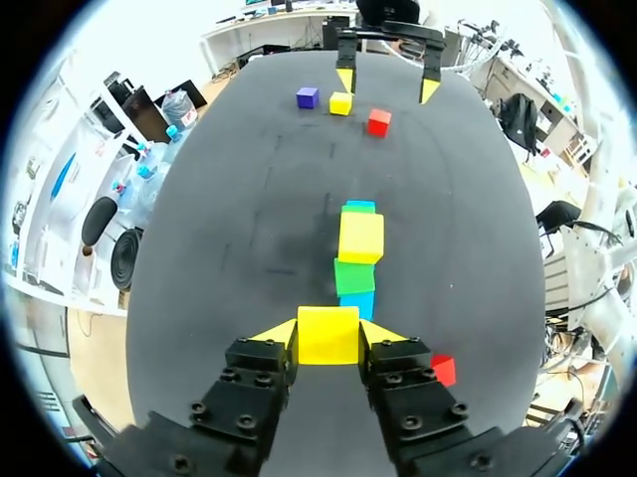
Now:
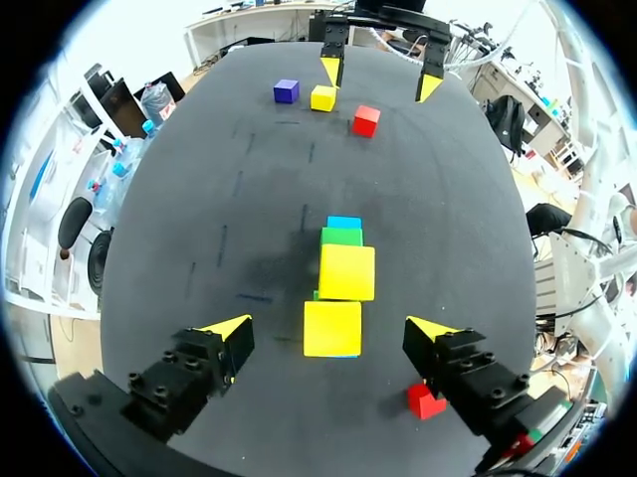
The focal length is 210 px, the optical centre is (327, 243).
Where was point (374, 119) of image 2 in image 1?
[386, 121]
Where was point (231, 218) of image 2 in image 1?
[263, 205]
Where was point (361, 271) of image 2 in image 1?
[373, 233]
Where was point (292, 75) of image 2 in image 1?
[311, 83]
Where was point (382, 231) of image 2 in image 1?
[395, 215]
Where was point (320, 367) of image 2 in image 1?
hidden
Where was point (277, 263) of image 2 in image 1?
[303, 243]
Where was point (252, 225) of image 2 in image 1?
[281, 211]
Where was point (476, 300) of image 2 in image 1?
[483, 281]
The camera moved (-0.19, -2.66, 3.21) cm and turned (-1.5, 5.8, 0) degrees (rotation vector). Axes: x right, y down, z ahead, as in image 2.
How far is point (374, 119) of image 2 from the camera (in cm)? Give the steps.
In image 1: (386, 121)
Lens distortion: too large to triangulate
Estimated depth ≈ 23.2 cm
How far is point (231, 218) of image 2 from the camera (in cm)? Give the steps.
In image 1: (263, 205)
Lens distortion: too large to triangulate
Estimated depth ≈ 21.1 cm
